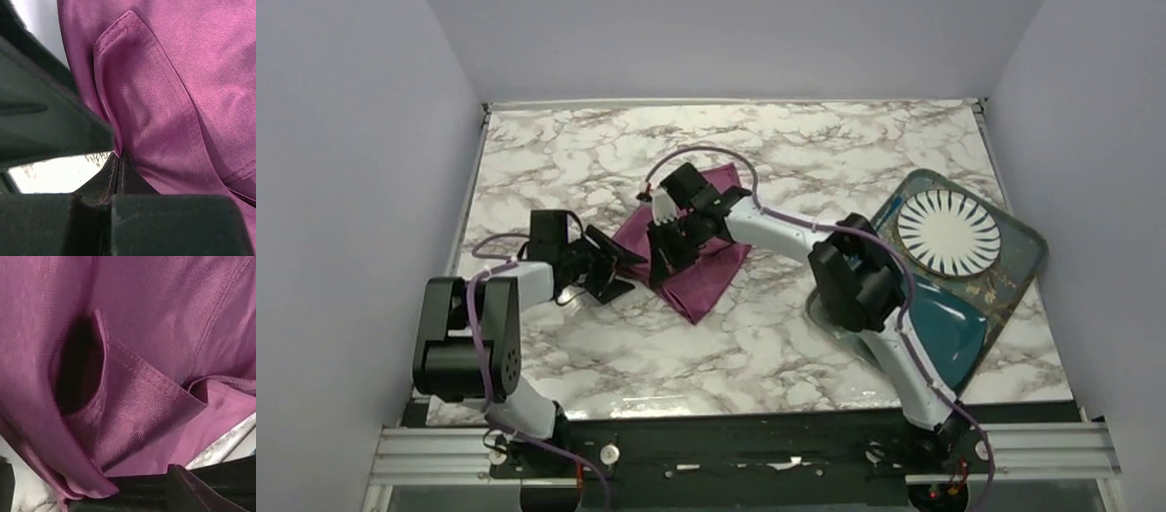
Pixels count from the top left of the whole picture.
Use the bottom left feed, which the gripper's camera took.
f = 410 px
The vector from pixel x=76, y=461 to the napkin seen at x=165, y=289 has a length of 7.3 cm.
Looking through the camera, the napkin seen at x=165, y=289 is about 16.1 cm away.
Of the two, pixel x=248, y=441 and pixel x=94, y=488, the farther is pixel x=248, y=441.
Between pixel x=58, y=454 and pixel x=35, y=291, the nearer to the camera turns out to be pixel x=35, y=291.
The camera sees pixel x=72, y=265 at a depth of 11.0 cm.
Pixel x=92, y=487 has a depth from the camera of 15.7 cm.
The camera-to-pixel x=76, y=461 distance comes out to 14.3 cm.
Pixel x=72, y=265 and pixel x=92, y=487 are 8.5 cm apart.
